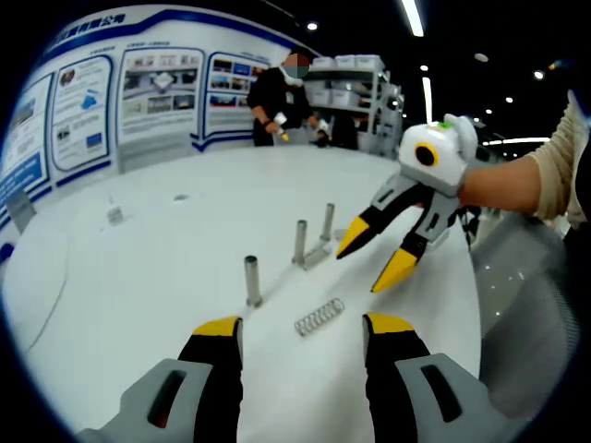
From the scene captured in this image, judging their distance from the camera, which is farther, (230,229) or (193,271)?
(230,229)

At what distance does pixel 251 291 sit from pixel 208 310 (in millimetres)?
53

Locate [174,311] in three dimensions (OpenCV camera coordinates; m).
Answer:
(-0.125, 0.087, 0.156)

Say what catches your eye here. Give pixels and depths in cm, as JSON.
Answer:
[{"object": "person", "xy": [287, 92], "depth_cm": 124.9}, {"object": "spring", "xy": [319, 317], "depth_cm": 17.6}]

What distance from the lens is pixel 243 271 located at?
222 mm

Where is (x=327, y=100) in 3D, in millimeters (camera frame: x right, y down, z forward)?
(398, -1748, 2301)

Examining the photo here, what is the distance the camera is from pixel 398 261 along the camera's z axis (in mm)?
157

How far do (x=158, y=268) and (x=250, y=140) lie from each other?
254.9 cm

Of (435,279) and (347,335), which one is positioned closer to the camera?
(347,335)

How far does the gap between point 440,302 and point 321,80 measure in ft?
12.291

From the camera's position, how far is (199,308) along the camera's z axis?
0.166m

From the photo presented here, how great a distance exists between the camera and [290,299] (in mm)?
194

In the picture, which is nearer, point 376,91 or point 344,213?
point 344,213

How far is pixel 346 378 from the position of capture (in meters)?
0.120

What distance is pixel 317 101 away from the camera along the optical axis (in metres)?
2.399

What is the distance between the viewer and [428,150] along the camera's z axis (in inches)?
5.65

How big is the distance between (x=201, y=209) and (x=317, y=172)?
45.3 cm

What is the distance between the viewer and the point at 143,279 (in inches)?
7.05
